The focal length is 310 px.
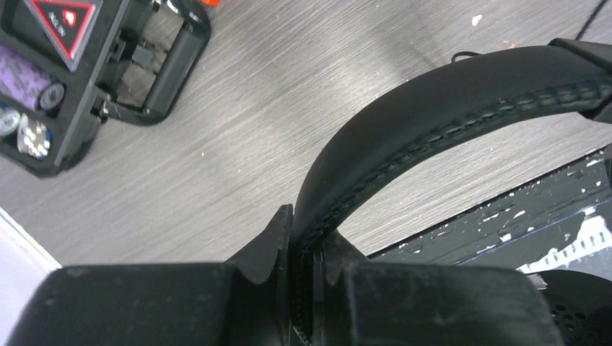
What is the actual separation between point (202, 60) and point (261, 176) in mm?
140

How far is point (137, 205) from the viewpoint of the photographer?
0.387m

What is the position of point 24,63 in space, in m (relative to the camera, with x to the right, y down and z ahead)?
(-0.249, -0.099, 0.274)

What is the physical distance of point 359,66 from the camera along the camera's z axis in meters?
0.320

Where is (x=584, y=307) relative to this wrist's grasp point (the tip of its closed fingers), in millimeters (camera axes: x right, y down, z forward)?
(137, 47, 1)

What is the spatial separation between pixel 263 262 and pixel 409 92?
5.8cm

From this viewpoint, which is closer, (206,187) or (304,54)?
(304,54)

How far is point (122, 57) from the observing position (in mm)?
282

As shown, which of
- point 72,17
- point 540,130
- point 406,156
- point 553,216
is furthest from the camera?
point 553,216

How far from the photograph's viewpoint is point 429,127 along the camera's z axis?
0.237ft

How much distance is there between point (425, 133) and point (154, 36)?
318mm

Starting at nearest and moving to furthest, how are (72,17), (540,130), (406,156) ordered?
(406,156)
(72,17)
(540,130)

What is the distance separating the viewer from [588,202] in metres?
0.362

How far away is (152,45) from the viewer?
0.987 feet

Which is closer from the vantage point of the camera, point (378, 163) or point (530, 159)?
point (378, 163)

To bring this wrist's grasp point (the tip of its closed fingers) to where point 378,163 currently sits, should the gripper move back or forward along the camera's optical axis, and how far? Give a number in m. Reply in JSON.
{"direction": "back", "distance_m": 0.072}

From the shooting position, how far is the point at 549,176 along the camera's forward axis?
0.354 meters

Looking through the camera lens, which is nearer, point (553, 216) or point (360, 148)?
point (360, 148)

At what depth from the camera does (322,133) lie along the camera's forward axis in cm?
34.7

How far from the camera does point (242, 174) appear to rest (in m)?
0.367

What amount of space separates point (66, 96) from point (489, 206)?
0.465 meters

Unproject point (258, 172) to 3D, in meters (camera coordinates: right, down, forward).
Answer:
(-0.056, -0.003, 0.366)

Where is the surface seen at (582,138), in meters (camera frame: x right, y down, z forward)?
(0.304, -0.041, 0.339)

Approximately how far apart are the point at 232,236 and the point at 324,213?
1.100 feet

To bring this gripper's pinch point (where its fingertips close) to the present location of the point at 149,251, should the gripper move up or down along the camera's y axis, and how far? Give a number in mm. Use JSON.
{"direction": "down", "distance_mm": 83}

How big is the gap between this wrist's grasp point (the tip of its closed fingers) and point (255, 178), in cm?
22.7

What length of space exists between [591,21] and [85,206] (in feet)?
1.937
